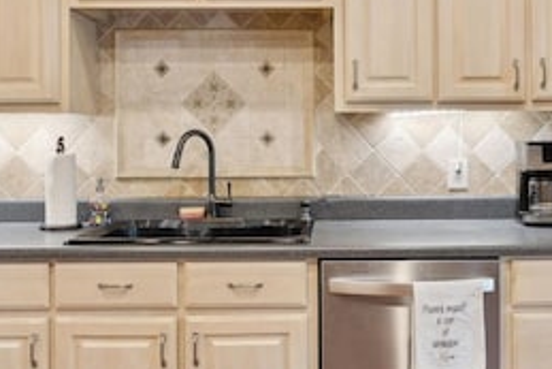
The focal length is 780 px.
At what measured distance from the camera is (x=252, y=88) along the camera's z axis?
3.25 meters

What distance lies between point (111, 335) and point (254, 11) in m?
1.40

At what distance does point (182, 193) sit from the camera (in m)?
3.29

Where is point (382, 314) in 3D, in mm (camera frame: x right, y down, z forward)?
(354, 425, 2589)

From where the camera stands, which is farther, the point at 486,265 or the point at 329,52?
the point at 329,52

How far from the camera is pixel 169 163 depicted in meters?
3.29

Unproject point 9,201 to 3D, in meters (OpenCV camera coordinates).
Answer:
(-1.07, 0.06, 3.28)

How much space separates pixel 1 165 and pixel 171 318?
1.14m

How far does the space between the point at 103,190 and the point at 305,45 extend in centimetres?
103

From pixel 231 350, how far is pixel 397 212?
0.97m

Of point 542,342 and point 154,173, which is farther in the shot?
point 154,173

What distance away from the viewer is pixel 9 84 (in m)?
2.95

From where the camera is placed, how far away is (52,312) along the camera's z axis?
2675mm

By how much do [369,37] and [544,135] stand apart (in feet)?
2.98

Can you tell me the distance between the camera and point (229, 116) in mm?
3264

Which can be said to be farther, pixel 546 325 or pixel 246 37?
pixel 246 37

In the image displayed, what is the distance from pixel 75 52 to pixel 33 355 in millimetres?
1101

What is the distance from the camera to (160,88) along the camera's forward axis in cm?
327

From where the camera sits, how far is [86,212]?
3.26 m

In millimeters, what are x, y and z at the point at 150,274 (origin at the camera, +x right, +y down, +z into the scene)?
(-409, 291, 2647)

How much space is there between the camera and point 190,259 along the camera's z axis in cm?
264
